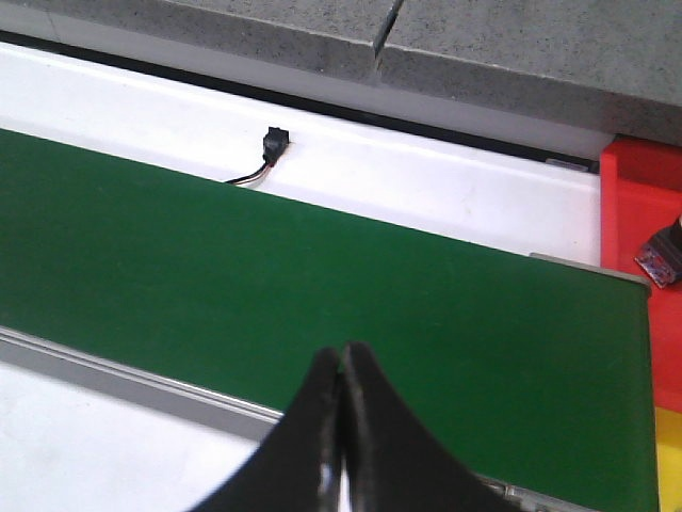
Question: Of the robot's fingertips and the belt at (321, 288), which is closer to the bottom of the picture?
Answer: The robot's fingertips are nearer the bottom of the picture than the belt at (321, 288).

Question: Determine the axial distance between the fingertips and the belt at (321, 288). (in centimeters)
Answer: Looks like 20.6 cm.

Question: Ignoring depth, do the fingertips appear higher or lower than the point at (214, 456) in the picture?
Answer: In the picture, the fingertips appear higher than the point at (214, 456).

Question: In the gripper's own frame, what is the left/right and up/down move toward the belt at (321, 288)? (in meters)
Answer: The gripper should go 0.015 m to the left and 0.074 m down.

